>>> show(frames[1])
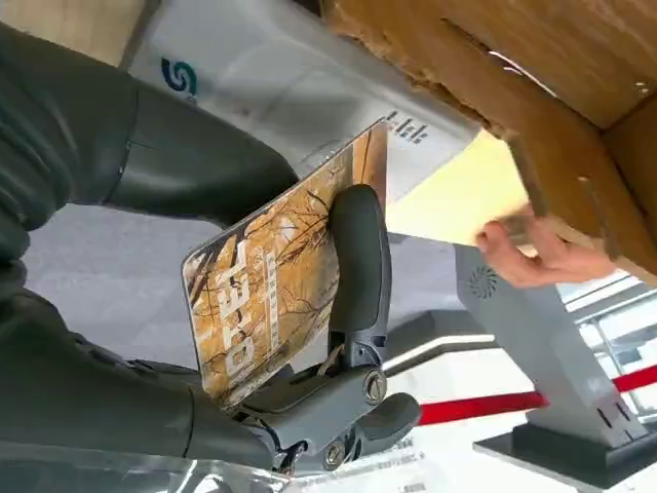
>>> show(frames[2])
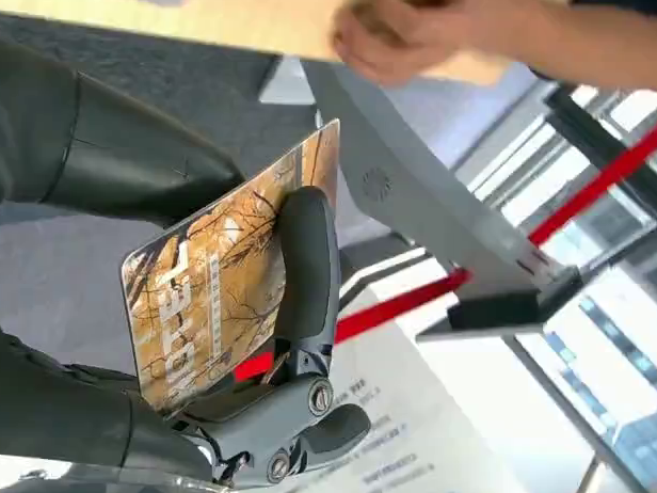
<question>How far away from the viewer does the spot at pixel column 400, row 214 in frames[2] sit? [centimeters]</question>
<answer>Approximately 120.1 centimetres</answer>
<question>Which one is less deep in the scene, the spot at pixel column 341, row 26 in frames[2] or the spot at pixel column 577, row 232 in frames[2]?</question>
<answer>The spot at pixel column 341, row 26 in frames[2]</answer>
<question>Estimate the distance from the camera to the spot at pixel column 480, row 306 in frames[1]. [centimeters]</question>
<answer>Approximately 117.7 centimetres</answer>
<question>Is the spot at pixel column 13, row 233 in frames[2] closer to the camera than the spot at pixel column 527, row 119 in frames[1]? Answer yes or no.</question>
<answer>No</answer>
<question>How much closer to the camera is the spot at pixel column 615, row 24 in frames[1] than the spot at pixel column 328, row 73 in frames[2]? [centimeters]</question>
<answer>113.5 centimetres</answer>
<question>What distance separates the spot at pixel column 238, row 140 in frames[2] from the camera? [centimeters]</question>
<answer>Approximately 148.5 centimetres</answer>
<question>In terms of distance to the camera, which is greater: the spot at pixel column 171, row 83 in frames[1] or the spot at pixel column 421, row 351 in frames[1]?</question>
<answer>The spot at pixel column 421, row 351 in frames[1]</answer>
